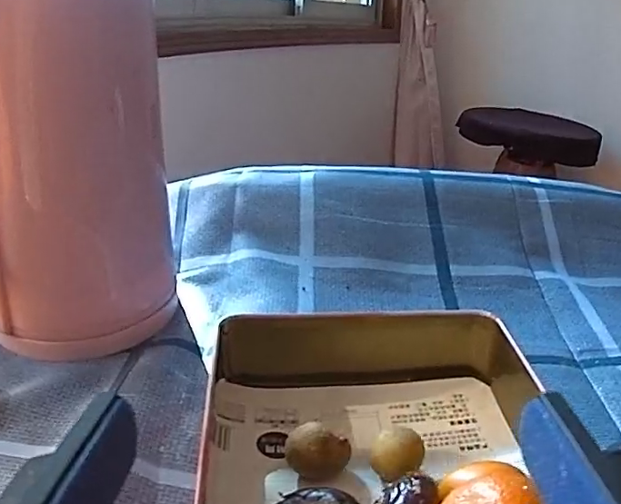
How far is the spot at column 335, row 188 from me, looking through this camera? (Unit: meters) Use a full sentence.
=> The spot at column 335, row 188 sits 0.458 meters from the camera.
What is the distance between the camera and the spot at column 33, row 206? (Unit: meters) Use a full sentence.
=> From the lens, the spot at column 33, row 206 is about 0.283 meters away.
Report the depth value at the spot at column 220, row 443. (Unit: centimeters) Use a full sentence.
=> From where the picture was taken, the spot at column 220, row 443 is about 25.2 centimeters away.
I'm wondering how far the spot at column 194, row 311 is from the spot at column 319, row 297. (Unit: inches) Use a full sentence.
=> The spot at column 194, row 311 lies at a distance from the spot at column 319, row 297 of about 3.4 inches.
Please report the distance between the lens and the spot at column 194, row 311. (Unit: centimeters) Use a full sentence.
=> Along the camera's viewing axis, the spot at column 194, row 311 is 37.4 centimeters out.
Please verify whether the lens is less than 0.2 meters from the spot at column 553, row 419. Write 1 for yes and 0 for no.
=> 1
